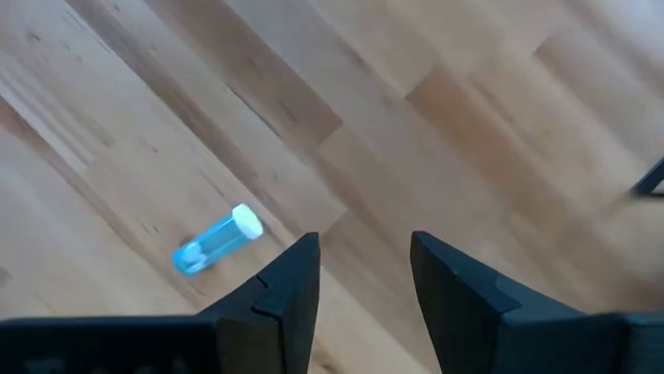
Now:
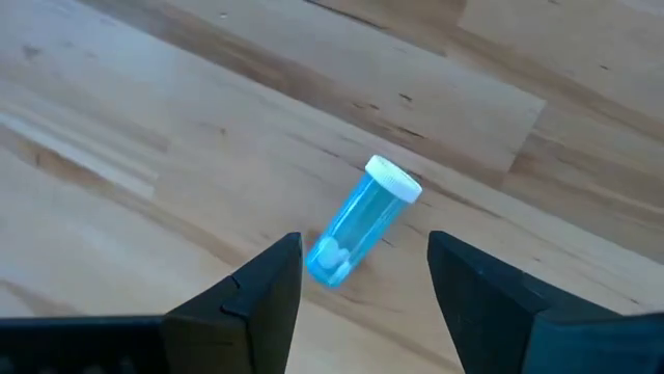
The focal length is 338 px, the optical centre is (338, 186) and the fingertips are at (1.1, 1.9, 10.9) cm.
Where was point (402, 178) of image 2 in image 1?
[253, 223]
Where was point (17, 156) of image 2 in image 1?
out of view
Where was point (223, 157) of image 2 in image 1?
[148, 167]
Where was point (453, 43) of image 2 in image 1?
[312, 159]
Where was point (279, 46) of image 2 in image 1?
[214, 116]
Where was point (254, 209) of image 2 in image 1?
[154, 208]
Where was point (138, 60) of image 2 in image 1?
[115, 81]
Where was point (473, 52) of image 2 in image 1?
[320, 168]
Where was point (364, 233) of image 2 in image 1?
[218, 247]
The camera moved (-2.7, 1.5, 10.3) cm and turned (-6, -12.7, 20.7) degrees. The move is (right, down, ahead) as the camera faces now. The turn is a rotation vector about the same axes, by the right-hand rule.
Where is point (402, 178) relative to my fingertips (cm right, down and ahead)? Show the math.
Same point in image 1: (253, 223)
Lens distortion: small
With the camera's turn undone = (253, 223) rotated by (6, 12.7, -20.7) degrees = (340, 201)
Parallax in x = 340 - 402 = -62 px
Pixels from centre = 340 - 338 = 2 px
Depth = (focal length * move right - pixels from centre * move ahead) / parallax = (338 * (-2.7) - 2 * 10.3) / (-62) = (-912.6 - 20.6) / (-62) = -933.2 / (-62) = 15.1 cm
Right of the camera = (x - centre x) * depth / focal length = (402 - 338) * 15.1 / 338 = 2.9 cm
Down from the camera = (y - centre y) * depth / focal length = (178 - 186) * 15.1 / 338 = -0.4 cm
Offset = (right, down, depth) - fingertips = (2.9, -0.4, 15.1) - (1.1, 1.9, 10.9) = (1.8, -2.3, 4.2) cm
If I closed now, would that point be between the fingertips? no
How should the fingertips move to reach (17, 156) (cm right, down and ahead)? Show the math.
Same point in image 1: out of view, so can't triangulate
Depth by eye: about 20.8 cm
Right of the camera: about -20.1 cm
Down from the camera: about -1.9 cm
Offset = (right, down, depth) - fingertips = (-20.1, -1.9, 20.8) - (1.1, 1.9, 10.9) = (-21.2, -3.8, 9.9) cm
If I closed now, would that point be between the fingertips? no
